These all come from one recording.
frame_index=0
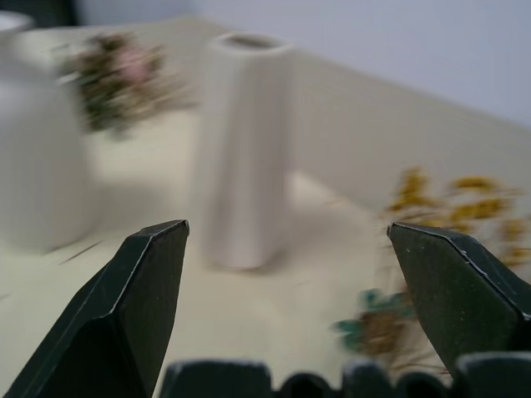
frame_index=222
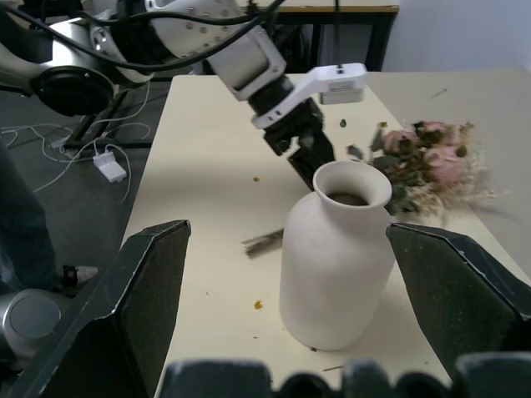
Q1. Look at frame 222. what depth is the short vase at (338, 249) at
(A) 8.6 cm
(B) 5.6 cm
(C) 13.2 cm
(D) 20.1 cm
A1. D

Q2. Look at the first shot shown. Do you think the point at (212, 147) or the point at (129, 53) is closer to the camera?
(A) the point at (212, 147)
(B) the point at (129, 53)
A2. A

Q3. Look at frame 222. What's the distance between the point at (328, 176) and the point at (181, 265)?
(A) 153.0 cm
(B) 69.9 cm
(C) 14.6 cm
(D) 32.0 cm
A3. C

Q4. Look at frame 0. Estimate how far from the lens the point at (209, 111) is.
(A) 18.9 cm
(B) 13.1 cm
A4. A

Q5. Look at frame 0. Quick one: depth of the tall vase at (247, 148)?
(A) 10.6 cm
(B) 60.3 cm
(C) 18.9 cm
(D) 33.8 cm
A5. C

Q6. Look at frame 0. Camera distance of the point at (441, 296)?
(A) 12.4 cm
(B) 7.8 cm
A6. B

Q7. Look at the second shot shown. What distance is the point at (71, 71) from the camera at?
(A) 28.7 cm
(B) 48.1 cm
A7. A

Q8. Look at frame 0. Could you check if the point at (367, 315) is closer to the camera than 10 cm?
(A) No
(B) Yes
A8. A

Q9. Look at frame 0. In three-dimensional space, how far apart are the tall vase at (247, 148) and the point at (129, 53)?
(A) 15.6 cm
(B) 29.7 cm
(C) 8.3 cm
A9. B

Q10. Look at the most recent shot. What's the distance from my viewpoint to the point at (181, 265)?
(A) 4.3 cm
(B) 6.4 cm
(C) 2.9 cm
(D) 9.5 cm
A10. D

